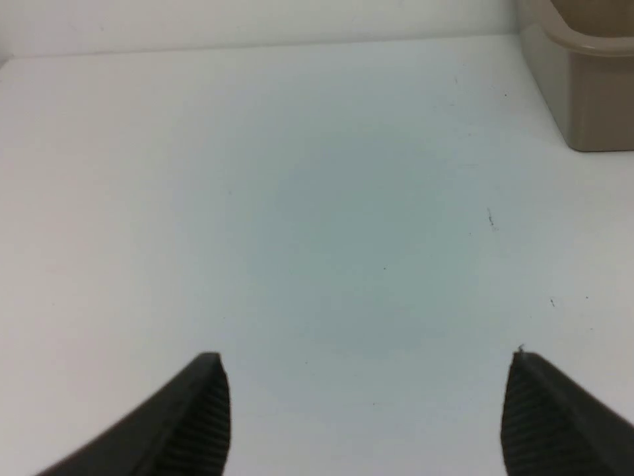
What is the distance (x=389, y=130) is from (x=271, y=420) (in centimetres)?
25.7

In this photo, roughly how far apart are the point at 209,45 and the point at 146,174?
7.85 inches

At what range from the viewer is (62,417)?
0.913 feet

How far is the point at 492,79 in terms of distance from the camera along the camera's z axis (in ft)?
1.65

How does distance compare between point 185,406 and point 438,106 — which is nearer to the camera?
point 185,406

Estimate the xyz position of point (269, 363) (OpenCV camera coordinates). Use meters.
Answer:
(-0.023, 0.061, 0.293)

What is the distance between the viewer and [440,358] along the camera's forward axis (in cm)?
28.8

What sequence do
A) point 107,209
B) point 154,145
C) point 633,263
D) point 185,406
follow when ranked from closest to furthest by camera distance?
point 185,406
point 633,263
point 107,209
point 154,145

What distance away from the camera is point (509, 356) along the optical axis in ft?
0.94

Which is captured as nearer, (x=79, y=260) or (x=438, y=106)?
(x=79, y=260)

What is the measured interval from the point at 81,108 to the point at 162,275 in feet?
0.73

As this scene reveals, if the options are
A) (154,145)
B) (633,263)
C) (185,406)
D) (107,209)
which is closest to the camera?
(185,406)

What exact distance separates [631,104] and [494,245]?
13.1 centimetres

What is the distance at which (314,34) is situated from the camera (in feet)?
1.84

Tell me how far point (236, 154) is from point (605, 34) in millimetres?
331

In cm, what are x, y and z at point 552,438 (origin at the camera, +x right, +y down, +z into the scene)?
(3.7, 3.2, 9.2)

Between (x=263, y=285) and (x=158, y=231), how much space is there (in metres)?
0.09

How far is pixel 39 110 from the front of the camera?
19.83 inches

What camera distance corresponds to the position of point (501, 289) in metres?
0.32

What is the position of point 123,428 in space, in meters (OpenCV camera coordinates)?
(-0.028, 0.027, 0.087)

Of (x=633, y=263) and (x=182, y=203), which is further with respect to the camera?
(x=182, y=203)

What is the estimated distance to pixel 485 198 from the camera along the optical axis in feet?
1.25

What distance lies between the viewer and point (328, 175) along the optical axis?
0.41 m
